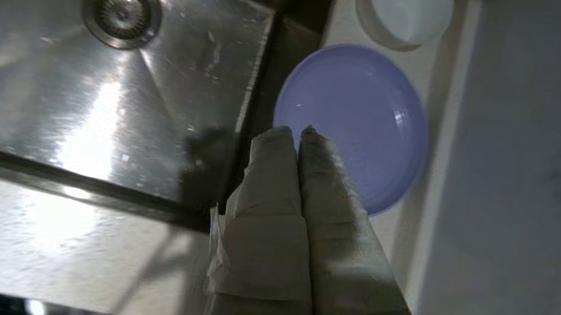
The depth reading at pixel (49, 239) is 35.8 cm.
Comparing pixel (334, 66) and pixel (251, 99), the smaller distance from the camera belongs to pixel (334, 66).
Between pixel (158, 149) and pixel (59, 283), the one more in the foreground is pixel (59, 283).
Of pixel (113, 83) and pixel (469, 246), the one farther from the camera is pixel (113, 83).
